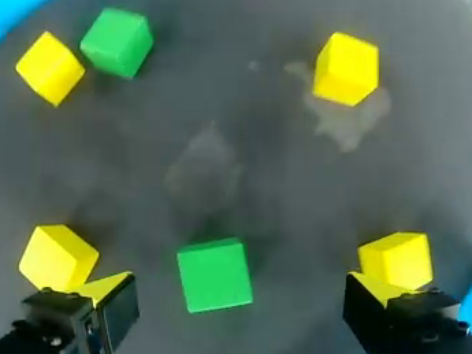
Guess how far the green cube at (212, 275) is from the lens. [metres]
about 0.120 m
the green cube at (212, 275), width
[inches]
about 1.2 in
